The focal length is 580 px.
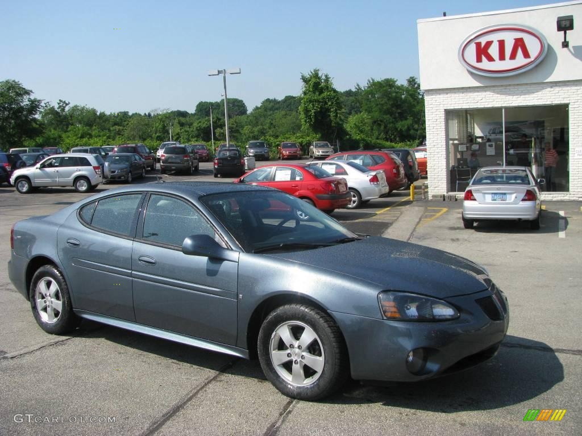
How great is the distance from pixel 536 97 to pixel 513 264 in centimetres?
1032

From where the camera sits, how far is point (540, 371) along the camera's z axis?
4.57 meters

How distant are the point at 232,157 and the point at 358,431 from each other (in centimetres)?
3128

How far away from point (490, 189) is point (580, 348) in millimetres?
7833

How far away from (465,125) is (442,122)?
2.86 ft

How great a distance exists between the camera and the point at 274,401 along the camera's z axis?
4.14m

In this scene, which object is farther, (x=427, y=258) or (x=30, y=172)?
(x=30, y=172)

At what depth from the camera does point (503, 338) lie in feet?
13.7

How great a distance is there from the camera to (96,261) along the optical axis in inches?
207

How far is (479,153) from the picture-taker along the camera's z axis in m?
19.4

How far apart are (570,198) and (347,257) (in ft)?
51.9

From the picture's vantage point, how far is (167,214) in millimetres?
5035

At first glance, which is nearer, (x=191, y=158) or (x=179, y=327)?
(x=179, y=327)

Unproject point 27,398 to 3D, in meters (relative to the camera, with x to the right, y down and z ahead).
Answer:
(-1.94, 1.33, 4.28)

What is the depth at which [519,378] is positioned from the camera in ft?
14.5

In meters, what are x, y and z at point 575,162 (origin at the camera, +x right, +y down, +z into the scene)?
(8.69, -1.69, 17.78)

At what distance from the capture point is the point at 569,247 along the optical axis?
10.8 metres

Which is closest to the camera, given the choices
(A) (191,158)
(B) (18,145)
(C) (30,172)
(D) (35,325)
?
(D) (35,325)

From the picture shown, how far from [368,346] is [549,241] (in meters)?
8.91

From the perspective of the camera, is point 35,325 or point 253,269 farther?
point 35,325

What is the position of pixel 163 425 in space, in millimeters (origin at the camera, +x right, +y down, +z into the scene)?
(-837, 1363, 3818)

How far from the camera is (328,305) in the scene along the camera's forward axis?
3947mm

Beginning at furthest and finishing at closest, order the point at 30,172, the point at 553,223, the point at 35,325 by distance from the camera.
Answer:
1. the point at 30,172
2. the point at 553,223
3. the point at 35,325
